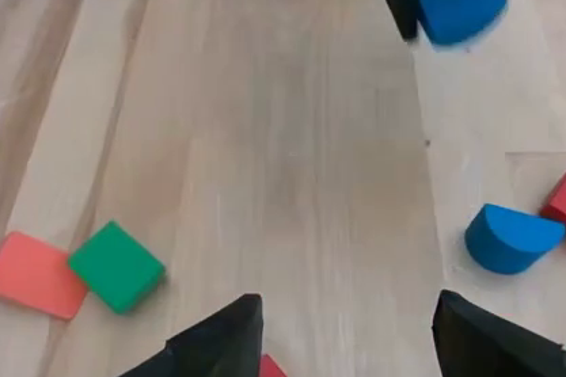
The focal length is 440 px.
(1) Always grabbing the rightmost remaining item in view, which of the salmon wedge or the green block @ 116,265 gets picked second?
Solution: the salmon wedge
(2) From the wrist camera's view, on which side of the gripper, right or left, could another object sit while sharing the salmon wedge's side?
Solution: left
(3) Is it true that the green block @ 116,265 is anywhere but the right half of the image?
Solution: yes
